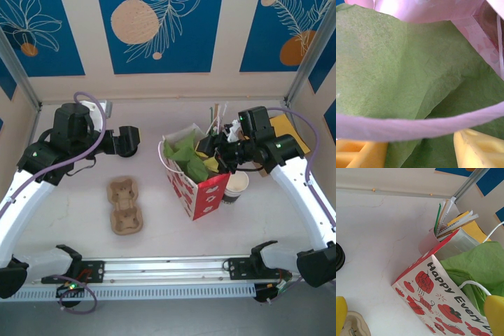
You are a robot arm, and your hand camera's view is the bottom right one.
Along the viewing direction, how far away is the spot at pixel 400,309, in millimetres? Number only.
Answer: 423
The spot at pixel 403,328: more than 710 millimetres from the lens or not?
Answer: no
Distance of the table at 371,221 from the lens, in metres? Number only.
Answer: 0.509
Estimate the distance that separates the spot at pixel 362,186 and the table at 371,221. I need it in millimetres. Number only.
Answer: 177
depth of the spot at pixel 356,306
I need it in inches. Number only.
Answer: 14.5
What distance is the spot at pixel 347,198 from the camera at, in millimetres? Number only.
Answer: 502
